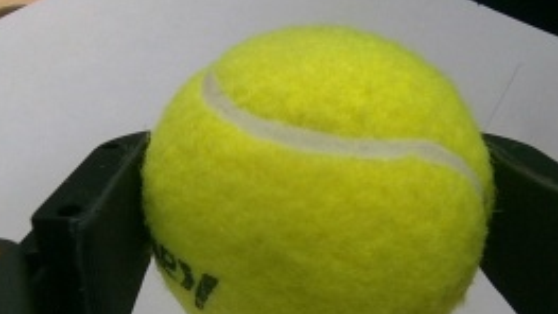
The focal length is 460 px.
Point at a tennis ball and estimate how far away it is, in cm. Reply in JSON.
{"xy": [319, 172], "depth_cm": 7.3}
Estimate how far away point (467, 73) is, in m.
0.330
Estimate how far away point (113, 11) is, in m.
0.320
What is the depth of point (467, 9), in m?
0.382
